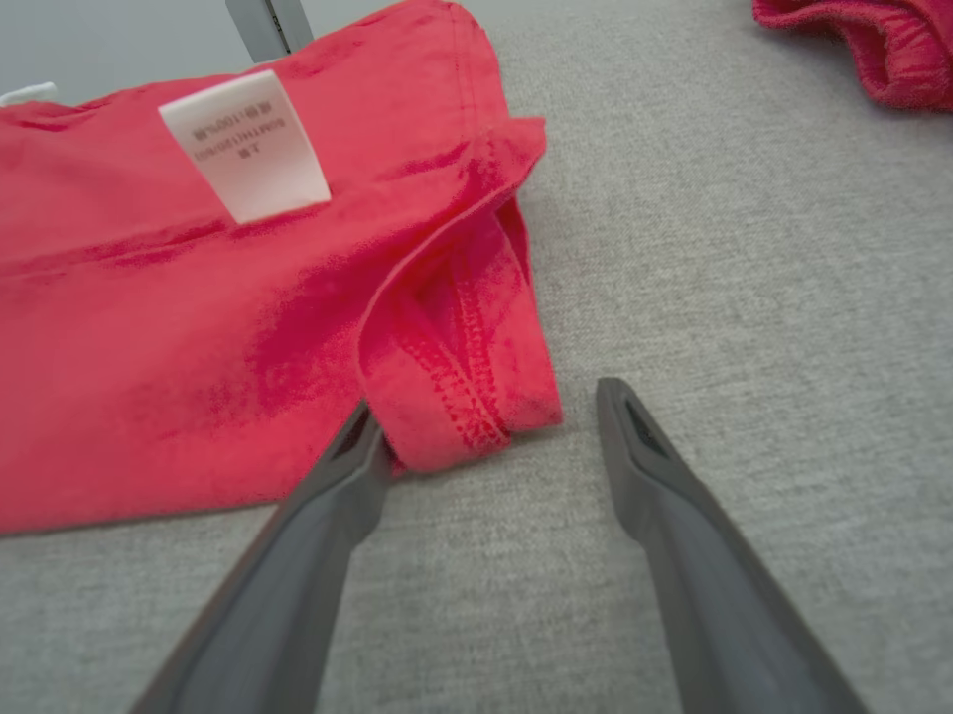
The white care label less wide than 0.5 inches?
no
